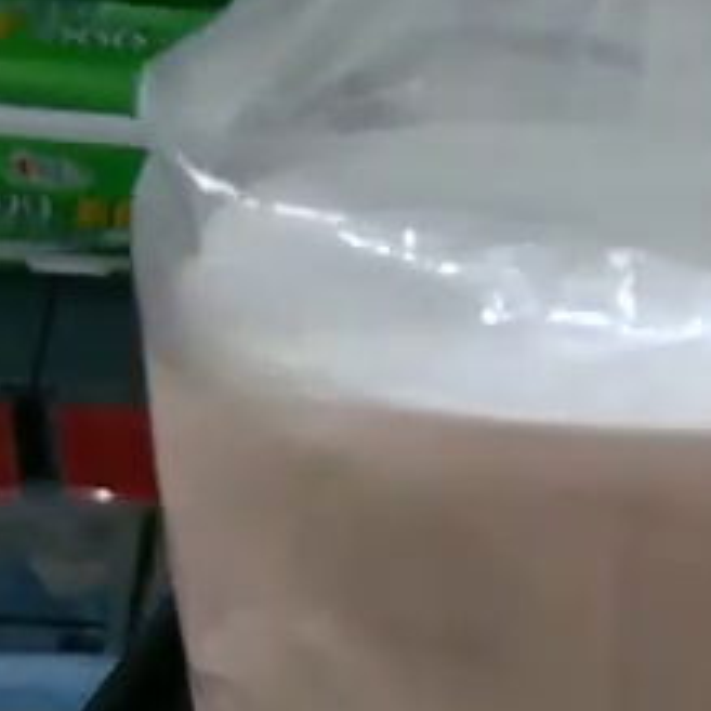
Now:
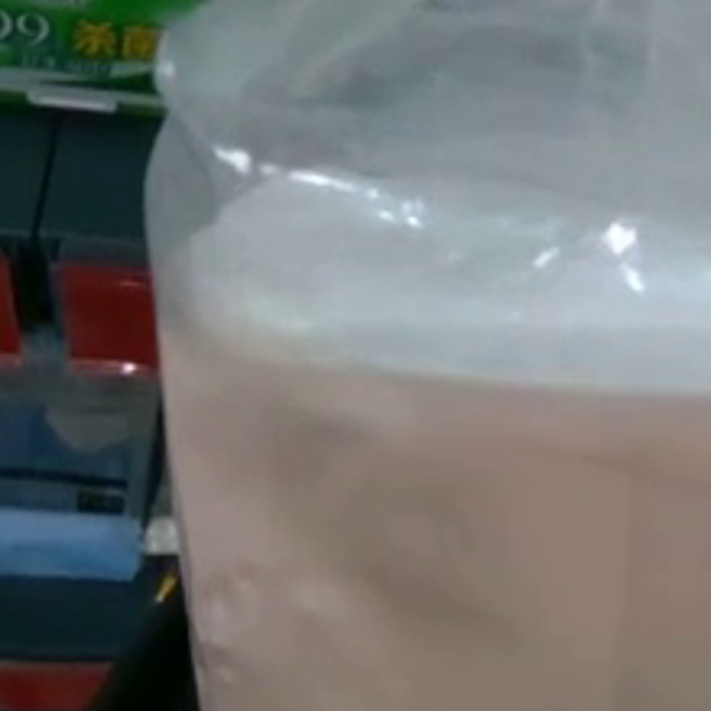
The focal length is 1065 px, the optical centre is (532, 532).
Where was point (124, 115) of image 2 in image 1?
[115, 277]
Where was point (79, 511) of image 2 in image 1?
[60, 652]
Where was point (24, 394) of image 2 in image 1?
[8, 545]
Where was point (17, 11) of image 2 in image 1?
[24, 193]
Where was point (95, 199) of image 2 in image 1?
[88, 349]
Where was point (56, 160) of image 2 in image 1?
[53, 322]
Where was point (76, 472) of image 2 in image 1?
[58, 616]
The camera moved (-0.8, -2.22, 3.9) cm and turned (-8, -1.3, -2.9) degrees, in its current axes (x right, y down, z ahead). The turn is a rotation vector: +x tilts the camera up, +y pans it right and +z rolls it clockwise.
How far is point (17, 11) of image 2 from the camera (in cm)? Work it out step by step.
In image 1: (24, 193)
Lens distortion: too large to triangulate
Depth by eye: about 33.5 cm
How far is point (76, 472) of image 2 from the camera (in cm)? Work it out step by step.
In image 1: (58, 616)
Lens distortion: small
With the camera's turn undone = (58, 616) rotated by (8, 1.3, 2.9) degrees = (87, 444)
Parallax in y = 444 - 472 = -28 px
Pixels from centre = 444 - 532 = -88 px
Depth = (focal length * move down - pixels from centre * move ahead) / parallax = (1065 * (-2.22) - (-88) * 3.9) / (-28) = (-2364.3 - (-343.2)) / (-28) = -2021.1 / (-28) = 72.2 cm
